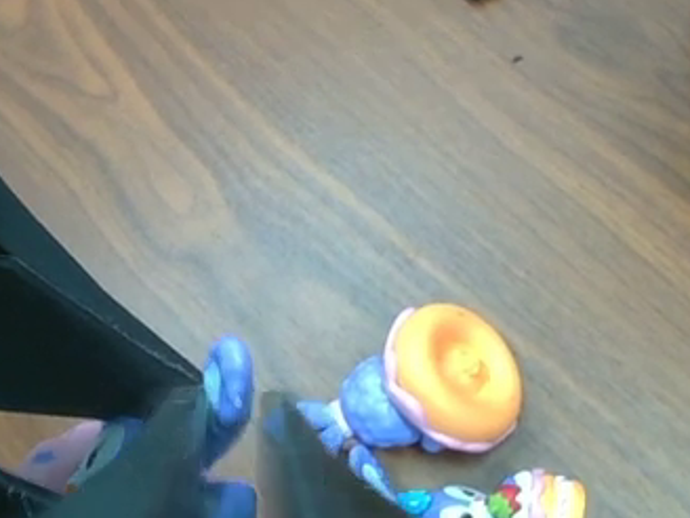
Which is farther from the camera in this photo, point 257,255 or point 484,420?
point 257,255

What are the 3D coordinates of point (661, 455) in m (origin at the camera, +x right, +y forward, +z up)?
(0.121, 0.332, -0.076)

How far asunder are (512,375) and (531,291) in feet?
0.159

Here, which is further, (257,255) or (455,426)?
(257,255)

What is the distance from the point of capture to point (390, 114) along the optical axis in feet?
1.330

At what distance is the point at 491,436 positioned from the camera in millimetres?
315

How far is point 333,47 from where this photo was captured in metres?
0.425

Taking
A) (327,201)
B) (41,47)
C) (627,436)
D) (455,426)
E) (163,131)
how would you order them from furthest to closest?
(41,47)
(163,131)
(327,201)
(627,436)
(455,426)

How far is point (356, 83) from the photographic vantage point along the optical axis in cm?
41.5

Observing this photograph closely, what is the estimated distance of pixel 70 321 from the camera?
14.6 cm

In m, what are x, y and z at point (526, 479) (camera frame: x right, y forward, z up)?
(0.064, 0.303, -0.079)

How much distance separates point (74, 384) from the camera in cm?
16.1

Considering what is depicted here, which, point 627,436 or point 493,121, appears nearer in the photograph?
point 627,436

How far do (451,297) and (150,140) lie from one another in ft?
0.570

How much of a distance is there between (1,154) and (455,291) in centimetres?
25.2

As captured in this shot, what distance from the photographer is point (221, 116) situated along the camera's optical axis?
0.420m

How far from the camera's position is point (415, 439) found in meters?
0.327

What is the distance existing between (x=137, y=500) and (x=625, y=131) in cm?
33.7

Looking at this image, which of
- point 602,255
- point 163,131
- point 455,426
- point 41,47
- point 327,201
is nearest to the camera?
point 455,426

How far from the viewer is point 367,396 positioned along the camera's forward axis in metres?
0.322

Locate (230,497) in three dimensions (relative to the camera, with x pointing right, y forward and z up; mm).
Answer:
(-19, 138, -41)

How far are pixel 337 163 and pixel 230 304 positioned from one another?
0.278 ft

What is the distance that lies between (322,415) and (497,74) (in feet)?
0.599
